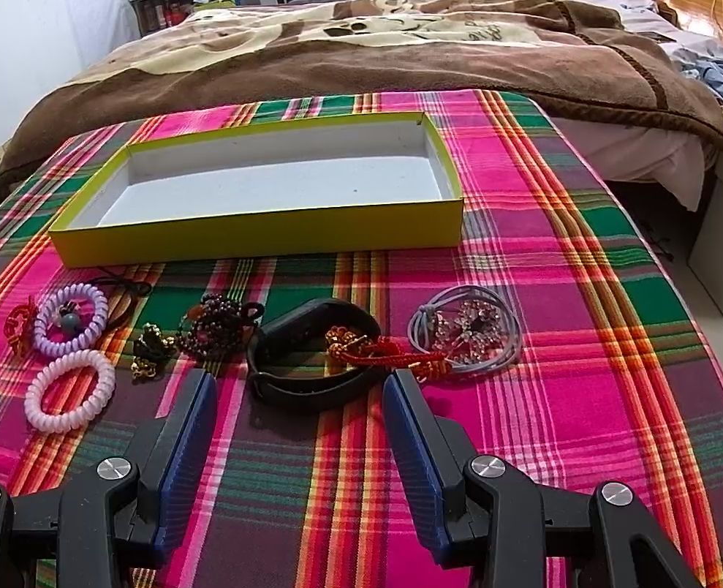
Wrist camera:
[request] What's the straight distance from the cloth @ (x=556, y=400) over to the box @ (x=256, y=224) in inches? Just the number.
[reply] 7.4
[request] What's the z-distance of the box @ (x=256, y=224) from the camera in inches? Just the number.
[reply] 10.1
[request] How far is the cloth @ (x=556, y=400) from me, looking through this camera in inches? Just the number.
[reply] 7.4
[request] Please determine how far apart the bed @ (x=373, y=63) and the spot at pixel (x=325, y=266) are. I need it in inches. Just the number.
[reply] 27.7
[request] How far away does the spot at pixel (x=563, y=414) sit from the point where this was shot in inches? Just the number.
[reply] 7.2
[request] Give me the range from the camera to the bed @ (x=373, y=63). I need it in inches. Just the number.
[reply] 32.0
